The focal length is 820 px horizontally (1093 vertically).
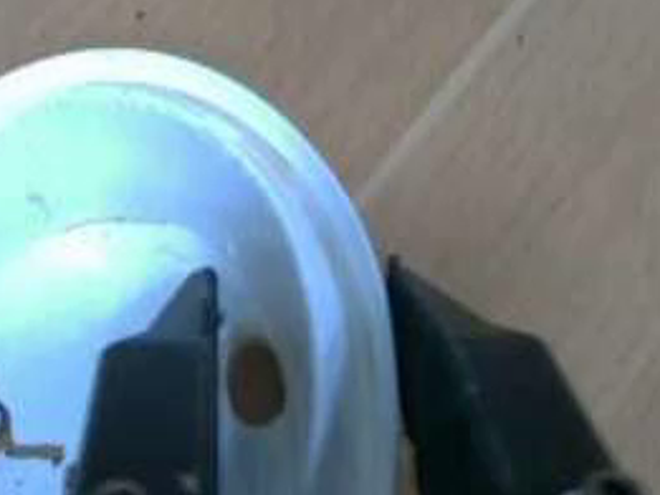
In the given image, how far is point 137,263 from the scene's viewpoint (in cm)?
14.3

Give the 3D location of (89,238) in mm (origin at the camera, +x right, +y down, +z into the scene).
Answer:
(-43, -1, 143)

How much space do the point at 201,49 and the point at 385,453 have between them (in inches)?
2.93

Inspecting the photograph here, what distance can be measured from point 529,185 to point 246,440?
63mm

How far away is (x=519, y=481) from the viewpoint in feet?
0.317

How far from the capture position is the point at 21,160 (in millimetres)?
137

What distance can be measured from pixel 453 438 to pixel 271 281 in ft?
0.134

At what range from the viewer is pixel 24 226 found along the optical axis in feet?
0.460

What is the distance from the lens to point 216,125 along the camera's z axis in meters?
0.139

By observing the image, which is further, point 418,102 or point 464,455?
point 418,102

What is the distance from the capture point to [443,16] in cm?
16.9

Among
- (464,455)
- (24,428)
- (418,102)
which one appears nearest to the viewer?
(464,455)

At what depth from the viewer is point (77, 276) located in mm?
141

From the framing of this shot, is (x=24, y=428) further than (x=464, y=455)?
Yes

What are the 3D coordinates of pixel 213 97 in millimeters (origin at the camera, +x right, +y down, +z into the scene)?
(-20, -19, 142)

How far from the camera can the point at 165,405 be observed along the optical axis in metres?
0.102

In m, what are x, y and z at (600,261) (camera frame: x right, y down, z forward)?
(0.047, 0.002, 0.152)

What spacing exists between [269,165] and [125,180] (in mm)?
26

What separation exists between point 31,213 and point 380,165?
0.212 ft

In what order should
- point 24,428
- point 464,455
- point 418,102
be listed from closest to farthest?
1. point 464,455
2. point 24,428
3. point 418,102

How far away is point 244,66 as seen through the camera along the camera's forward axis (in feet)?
0.540
